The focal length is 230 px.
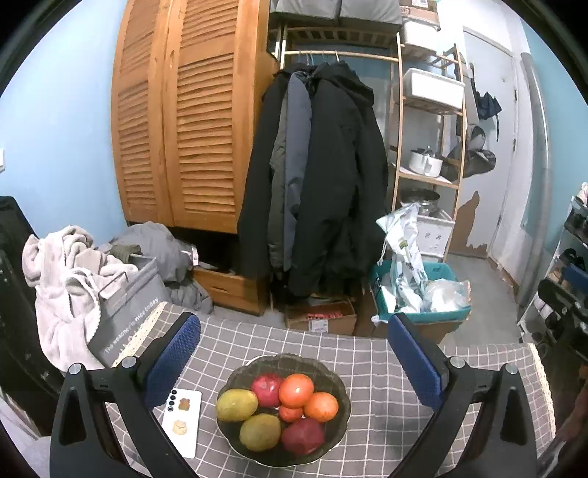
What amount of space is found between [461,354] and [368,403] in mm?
292

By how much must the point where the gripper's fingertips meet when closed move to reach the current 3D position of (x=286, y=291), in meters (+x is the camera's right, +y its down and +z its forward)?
(-0.026, 0.154, 0.834)

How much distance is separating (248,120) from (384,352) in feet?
2.467

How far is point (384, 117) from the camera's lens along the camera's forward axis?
2.992ft

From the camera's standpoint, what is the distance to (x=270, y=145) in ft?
2.046

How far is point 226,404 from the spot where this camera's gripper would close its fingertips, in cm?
30.1

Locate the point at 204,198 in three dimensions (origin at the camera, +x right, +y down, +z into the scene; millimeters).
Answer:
(-333, -187, 795)

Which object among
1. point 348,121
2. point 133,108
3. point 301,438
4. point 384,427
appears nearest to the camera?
point 301,438

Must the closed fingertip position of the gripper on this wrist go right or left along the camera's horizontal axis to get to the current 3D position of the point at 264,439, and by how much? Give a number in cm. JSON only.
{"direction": "left", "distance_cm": 4.5}

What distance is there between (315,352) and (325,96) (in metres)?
0.674

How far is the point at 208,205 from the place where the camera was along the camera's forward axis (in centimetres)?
80.5

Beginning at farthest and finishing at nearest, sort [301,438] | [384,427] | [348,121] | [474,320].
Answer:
1. [474,320]
2. [348,121]
3. [384,427]
4. [301,438]

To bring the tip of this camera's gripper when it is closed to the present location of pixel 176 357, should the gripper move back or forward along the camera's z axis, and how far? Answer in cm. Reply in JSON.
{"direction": "back", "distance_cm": 4.9}

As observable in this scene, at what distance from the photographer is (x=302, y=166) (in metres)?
0.603

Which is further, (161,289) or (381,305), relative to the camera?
(381,305)

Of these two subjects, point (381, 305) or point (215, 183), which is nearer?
point (381, 305)

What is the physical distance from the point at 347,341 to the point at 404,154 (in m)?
0.896

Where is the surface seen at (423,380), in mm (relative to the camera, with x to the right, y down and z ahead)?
(50, 50, 64)

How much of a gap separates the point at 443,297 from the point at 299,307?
569mm

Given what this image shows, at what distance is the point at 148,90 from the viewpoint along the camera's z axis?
0.596 metres

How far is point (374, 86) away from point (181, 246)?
120.3cm

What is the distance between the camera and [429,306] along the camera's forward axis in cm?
63.4

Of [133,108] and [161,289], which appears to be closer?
[161,289]

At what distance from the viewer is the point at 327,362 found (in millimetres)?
450

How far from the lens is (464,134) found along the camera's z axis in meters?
0.618

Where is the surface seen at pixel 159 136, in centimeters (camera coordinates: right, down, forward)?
(-52.0, -43.8, 69.1)

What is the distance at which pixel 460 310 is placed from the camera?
58.1 centimetres
